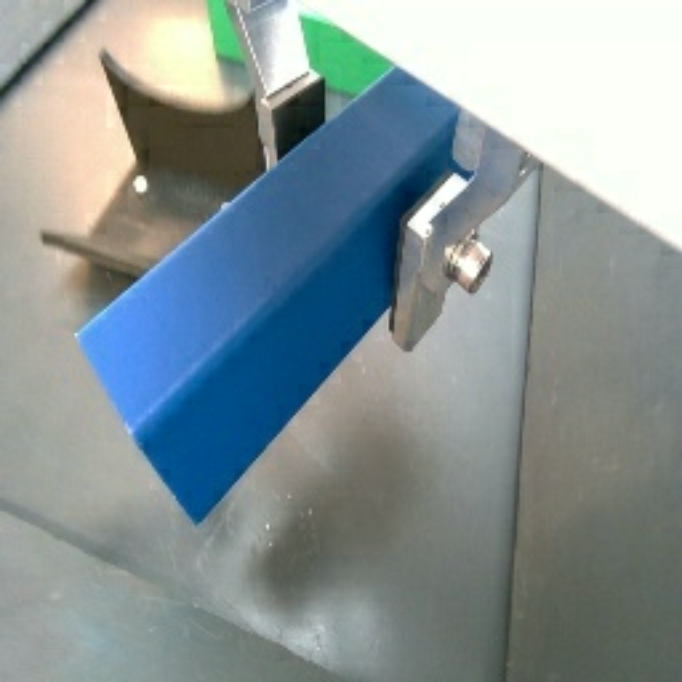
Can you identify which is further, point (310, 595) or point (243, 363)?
point (310, 595)

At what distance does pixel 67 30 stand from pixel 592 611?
587 millimetres

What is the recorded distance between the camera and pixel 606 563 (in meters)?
0.18

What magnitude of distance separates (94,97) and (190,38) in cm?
11.0

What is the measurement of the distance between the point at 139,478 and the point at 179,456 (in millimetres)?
177

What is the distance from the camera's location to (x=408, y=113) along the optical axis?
4.85 inches

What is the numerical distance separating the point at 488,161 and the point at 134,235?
29.2cm

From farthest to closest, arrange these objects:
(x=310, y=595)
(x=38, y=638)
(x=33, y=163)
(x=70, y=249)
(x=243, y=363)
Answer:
(x=33, y=163) > (x=70, y=249) > (x=310, y=595) > (x=38, y=638) > (x=243, y=363)

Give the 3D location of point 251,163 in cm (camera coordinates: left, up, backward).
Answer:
(6.1, 10.0, -31.2)

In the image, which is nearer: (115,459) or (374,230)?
(374,230)

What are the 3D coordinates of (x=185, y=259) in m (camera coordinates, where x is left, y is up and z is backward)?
(0.036, 0.015, -0.102)

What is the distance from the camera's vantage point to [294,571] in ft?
0.73

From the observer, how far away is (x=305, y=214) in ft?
0.35

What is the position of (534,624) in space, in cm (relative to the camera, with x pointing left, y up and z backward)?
(-9.6, -10.2, -19.7)

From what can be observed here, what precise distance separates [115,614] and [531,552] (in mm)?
205

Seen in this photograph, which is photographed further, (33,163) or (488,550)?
(33,163)

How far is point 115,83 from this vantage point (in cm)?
30.3

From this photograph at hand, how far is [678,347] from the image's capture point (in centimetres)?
20.1

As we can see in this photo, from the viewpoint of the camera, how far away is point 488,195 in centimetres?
9.5

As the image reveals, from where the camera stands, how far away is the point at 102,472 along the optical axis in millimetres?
246

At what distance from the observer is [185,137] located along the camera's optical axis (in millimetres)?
316

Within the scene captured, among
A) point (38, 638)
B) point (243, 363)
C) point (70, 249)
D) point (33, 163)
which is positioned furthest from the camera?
point (33, 163)

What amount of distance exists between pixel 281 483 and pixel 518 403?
0.15 meters
